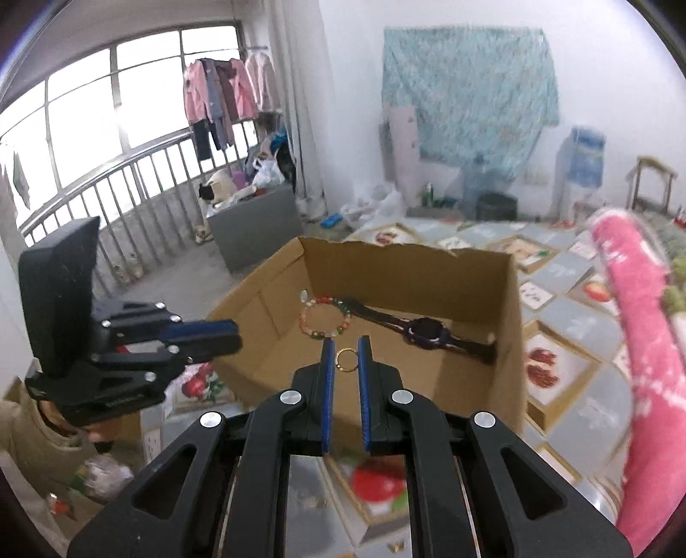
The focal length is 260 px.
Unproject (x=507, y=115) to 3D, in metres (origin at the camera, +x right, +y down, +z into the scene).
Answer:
(1.057, -1.123, 1.280)

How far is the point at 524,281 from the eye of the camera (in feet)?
1.25

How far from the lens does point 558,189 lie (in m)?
1.33

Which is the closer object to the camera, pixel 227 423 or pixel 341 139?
pixel 227 423

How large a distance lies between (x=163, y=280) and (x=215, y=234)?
0.80 m

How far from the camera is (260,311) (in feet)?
1.09

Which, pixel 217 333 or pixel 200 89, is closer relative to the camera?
pixel 217 333

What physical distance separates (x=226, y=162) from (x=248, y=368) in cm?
258.1

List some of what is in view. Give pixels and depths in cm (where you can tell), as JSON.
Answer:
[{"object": "fruit-patterned cloth", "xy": [570, 326], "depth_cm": 26.8}, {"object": "bracelet", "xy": [326, 318]}, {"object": "pink blanket", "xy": [635, 326]}]

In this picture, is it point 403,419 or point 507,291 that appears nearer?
point 403,419

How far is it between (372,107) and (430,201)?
87.6 cm

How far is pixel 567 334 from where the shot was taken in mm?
262

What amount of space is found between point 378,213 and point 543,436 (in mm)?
1579

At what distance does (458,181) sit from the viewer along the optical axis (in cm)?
179.0

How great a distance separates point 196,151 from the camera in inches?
74.40

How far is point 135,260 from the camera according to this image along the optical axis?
1.79 m

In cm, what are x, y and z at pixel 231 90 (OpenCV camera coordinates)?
(-95.7, -154.4, 154.4)

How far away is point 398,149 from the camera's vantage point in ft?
5.71
